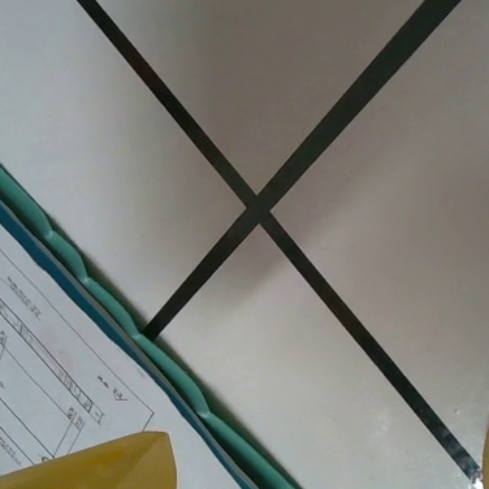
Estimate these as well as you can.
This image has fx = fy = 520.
Should you shift left or right to be lined up with the folder near (180, 388)?
A) right B) left
B) left

Measure the gap from the fingertips to the files near (18, 340).
A) 0.8 in B) 1.5 in C) 5.1 in D) 2.7 in
C) 5.1 in

I need the approach-axis distance from the fingertips to the folder near (180, 388).
A) 0.6 in B) 0.9 in C) 1.5 in D) 0.3 in
C) 1.5 in

